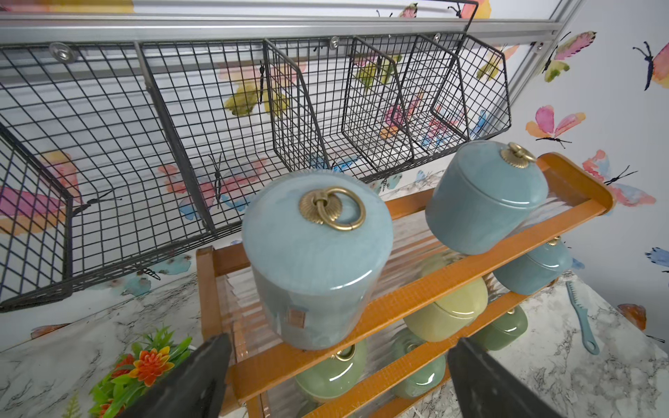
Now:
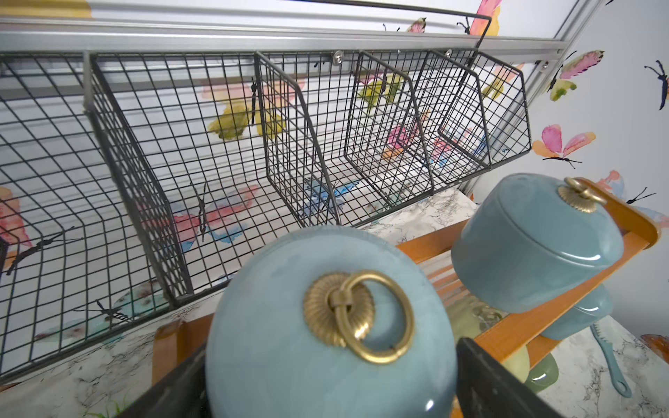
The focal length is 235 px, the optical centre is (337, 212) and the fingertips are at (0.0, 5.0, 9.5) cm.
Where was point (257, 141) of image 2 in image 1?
[265, 117]
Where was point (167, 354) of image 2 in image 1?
[205, 266]
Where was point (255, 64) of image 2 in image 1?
[264, 50]
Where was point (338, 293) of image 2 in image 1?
[318, 193]
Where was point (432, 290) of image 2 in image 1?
[384, 205]
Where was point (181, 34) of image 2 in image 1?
[205, 25]
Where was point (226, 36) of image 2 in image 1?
[240, 26]
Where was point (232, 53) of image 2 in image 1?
[245, 40]
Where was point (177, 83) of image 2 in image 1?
[201, 66]
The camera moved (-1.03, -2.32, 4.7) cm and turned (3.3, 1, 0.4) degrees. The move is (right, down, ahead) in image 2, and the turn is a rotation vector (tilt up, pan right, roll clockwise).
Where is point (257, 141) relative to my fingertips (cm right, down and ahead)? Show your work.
Match in image 1: (265, 117)
Lens distortion: small
Without the rotation = (265, 117) rotated by (-3.3, -1, -0.4) degrees = (261, 132)
Parallax in y = 132 - 141 = -9 px, too small to triangulate
Depth: about 29.2 cm
Right of the camera: about -10.0 cm
Down from the camera: about -8.3 cm
Offset = (right, down, depth) - fingertips = (-10.0, -8.3, 29.2) - (0.0, 5.0, 9.5) = (-10.0, -13.3, 19.7) cm
Between the fingers? no
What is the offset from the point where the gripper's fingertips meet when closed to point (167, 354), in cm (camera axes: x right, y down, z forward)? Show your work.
Match in image 1: (205, 266)
Lens distortion: small
Without the rotation = (205, 266) rotated by (-3.3, -1, -0.4) degrees = (198, 282)
Parallax in y = 282 - 354 = -72 px
Pixels from centre = 282 - 212 = 70 px
Depth = (focal length * move down - pixels from centre * move ahead) / parallax = (235 * (-2.32) - 70 * 4.7) / (-72) = (-545.2 - 329) / (-72) = -874.2 / (-72) = 12.1 cm
Right of the camera: about -8.8 cm
Down from the camera: about 6.9 cm
Offset = (right, down, depth) - fingertips = (-8.8, 6.9, 12.1) - (0.0, 5.0, 9.5) = (-8.8, 1.9, 2.6) cm
Between the fingers? no
